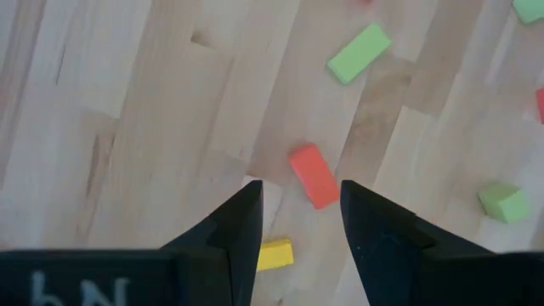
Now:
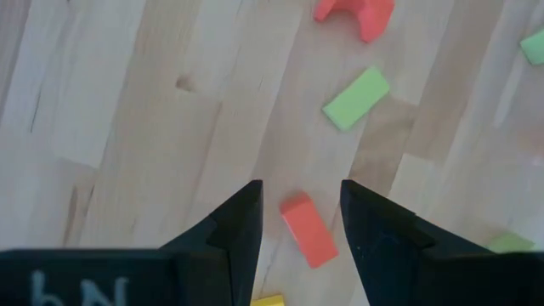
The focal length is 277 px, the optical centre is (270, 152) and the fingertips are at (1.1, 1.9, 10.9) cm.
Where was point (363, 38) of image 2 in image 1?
out of view
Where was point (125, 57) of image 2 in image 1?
[143, 13]
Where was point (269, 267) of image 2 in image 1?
[277, 212]
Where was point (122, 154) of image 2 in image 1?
[141, 105]
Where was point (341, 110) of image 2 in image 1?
[344, 64]
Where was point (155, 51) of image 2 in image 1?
[172, 7]
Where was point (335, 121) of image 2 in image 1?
[338, 75]
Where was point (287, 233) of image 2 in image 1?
[295, 177]
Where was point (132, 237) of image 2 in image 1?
[149, 187]
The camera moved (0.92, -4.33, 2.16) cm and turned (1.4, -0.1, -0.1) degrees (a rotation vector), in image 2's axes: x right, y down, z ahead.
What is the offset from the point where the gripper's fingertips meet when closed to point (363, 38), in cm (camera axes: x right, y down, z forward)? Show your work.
In image 1: out of view, so can't triangulate
Depth ≈ 26.4 cm
Right of the camera = (x − centre x) × depth / focal length = (363 − 270) × 26.4 / 277 = 8.9 cm
Down from the camera = (y − centre y) × depth / focal length = (38 − 152) × 26.4 / 277 = -10.9 cm
Offset = (right, down, depth) − fingertips = (8.9, -10.9, 26.4) − (1.1, 1.9, 10.9) = (7.8, -12.8, 15.5) cm
Between the fingers? no
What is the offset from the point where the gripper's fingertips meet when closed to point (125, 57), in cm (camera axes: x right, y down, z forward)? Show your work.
In image 1: (143, 13)
Lens distortion: small
Corrected for the turn = (143, 13) rotated by (-1.4, 0.1, 0.1) degrees = (145, 21)
Shift in y = 21 − 57 = -36 px
Pixels from centre = 21 − 152 = -131 px
Depth = (focal length × move down − pixels from centre × move ahead) / shift = (277 × (-4.33) − (-131) × 2.16) / (-36) = (-1199.41 − (-282.96)) / (-36) = -916.45 / (-36) = 25.5 cm
Right of the camera ≈ -13.5 cm
Down from the camera ≈ -8.8 cm
Offset = (right, down, depth) − fingertips = (-13.5, -8.8, 25.5) − (1.1, 1.9, 10.9) = (-14.6, -10.7, 14.6) cm
Between the fingers? no
